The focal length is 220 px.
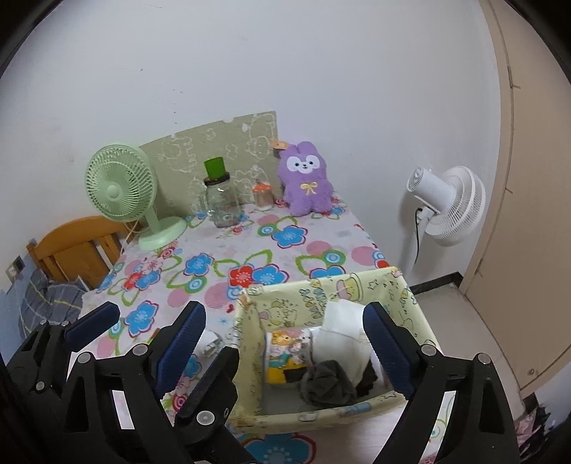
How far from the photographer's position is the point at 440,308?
101.3cm

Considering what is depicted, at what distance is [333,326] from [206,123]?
2.054 ft

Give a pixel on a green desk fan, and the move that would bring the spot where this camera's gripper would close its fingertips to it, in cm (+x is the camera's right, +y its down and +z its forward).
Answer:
(125, 193), offset (-38.0, -15.9, 28.6)

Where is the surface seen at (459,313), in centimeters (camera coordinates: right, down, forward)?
(103.8, 40.8, 94.0)

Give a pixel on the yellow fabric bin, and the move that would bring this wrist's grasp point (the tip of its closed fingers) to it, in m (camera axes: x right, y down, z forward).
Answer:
[357,285], offset (0.087, 0.013, 0.122)

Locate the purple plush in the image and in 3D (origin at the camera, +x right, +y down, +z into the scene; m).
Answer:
(307,178), at (0.062, -0.173, 0.560)

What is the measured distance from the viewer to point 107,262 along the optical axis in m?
0.770

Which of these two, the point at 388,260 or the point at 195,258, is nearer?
the point at 195,258

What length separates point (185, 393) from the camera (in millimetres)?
231

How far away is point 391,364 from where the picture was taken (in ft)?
0.246

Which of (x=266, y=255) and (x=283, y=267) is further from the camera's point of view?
(x=266, y=255)

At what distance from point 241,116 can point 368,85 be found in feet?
1.348

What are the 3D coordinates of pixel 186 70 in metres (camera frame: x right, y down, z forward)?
(-0.286, -0.510, 0.445)

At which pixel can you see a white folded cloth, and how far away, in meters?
[342,332], 0.217 meters

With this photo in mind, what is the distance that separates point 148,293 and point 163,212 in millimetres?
383

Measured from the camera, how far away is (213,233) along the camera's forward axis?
576mm

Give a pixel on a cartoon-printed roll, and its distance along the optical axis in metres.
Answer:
(286, 356), 0.240 metres

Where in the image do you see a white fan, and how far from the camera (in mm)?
(446, 203), 553 mm

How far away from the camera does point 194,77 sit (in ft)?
1.527

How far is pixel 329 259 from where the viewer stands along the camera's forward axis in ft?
1.402

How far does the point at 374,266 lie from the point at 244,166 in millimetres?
481

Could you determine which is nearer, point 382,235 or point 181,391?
point 181,391

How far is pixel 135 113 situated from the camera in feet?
1.594
